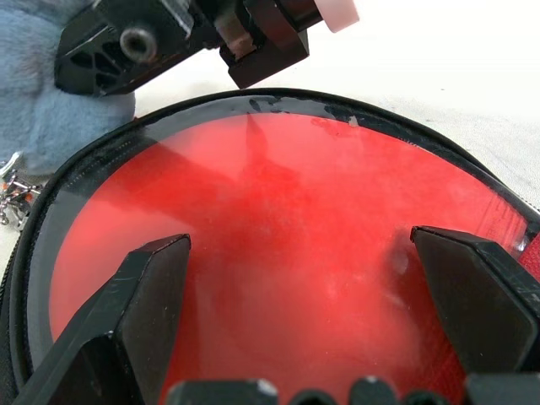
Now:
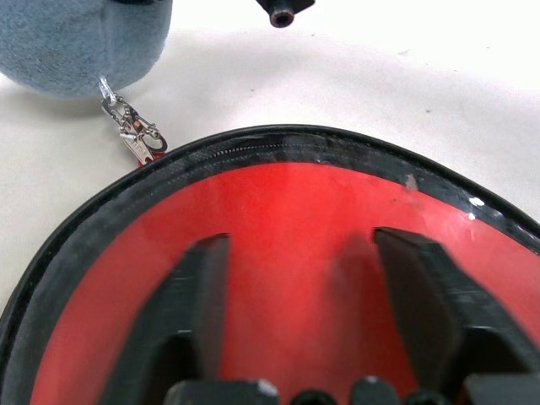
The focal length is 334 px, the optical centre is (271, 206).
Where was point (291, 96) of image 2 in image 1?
[339, 72]
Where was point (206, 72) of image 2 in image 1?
hidden
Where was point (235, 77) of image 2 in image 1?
hidden
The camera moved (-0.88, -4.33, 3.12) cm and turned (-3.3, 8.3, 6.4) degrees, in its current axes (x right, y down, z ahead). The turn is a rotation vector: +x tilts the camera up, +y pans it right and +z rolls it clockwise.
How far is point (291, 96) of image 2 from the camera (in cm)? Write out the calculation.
Match in image 1: (339, 72)
Lens distortion: small
Corrected for the turn = (339, 72) rotated by (3.3, -8.3, -6.4) degrees = (274, 47)
Disparity in y = 47 - 96 = -49 px
Pixels from centre = 47 - 206 = -159 px
Depth = (focal length * move down - pixels from centre * move ahead) / disparity = (334 * (-4.33) - (-159) * 3.12) / (-49) = (-1446.22 - (-496.08)) / (-49) = -950.14 / (-49) = 19.4 cm
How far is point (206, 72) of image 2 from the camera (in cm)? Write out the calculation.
Match in image 1: hidden, so can't triangulate
Depth: about 19.6 cm
